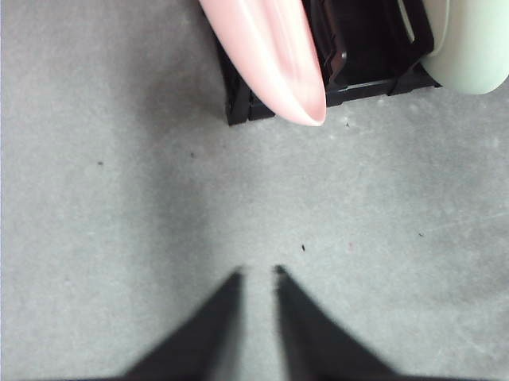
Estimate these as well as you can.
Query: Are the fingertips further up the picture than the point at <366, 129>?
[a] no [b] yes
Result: a
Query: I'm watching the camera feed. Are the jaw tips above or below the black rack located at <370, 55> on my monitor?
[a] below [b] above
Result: a
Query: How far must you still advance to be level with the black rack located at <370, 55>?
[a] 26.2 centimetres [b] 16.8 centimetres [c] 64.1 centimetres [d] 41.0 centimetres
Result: a
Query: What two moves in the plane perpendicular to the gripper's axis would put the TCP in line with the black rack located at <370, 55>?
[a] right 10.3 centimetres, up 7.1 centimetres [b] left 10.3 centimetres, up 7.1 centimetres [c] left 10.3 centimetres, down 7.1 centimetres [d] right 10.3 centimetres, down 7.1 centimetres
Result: a
